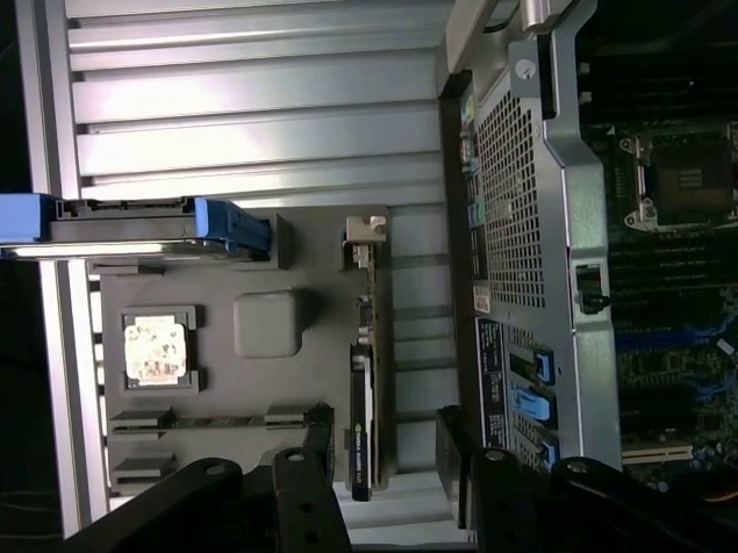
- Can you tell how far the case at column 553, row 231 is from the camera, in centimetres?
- 19.4 cm
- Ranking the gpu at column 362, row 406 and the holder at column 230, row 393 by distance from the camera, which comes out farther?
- The holder
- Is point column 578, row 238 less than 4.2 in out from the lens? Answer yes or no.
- No
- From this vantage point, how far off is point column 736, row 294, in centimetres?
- 33.6 cm
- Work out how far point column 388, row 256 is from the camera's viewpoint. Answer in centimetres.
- 34.9 cm
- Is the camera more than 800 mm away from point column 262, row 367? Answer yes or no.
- No
